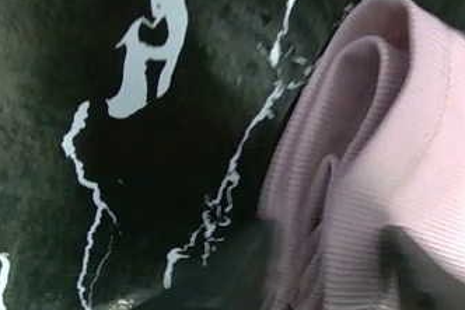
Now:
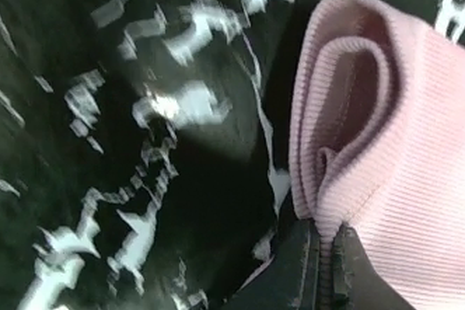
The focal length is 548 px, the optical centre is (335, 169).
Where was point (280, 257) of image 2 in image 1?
on the gripper
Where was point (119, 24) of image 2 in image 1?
out of view
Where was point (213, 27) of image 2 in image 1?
out of view
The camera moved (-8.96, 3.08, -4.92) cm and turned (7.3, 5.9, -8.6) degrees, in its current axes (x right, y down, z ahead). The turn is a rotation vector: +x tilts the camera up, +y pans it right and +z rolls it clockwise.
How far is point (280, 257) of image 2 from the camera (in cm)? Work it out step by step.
Match in image 1: it moves with the camera, so can't triangulate
Depth by eye ≈ 11.4 cm
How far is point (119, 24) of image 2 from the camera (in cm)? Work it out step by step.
Match in image 1: out of view, so can't triangulate
Depth by eye ≈ 12.6 cm
